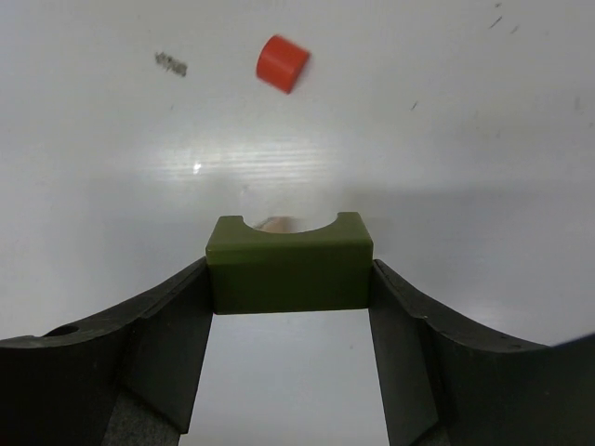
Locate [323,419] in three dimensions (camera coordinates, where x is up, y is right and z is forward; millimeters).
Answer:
(-186, 16, 338)

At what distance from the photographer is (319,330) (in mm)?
325

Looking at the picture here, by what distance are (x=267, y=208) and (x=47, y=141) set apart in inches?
8.61

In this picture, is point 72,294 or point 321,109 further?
point 72,294

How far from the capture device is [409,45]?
27.7 centimetres

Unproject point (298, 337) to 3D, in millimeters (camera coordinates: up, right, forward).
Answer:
(-106, -6, 329)

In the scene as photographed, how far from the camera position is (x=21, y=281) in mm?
366

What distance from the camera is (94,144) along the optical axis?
331mm

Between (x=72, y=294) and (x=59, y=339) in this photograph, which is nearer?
(x=59, y=339)

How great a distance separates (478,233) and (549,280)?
6.8 cm

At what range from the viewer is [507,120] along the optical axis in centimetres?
27.5

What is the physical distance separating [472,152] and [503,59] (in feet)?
0.231

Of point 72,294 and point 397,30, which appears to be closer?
point 397,30

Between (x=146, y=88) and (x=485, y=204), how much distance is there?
30.0 centimetres

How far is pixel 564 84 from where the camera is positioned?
0.870ft

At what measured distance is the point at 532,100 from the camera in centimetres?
27.0

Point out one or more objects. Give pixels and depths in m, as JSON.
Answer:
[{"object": "dark green block", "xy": [288, 265], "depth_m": 0.129}]

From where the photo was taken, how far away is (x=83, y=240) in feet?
1.141
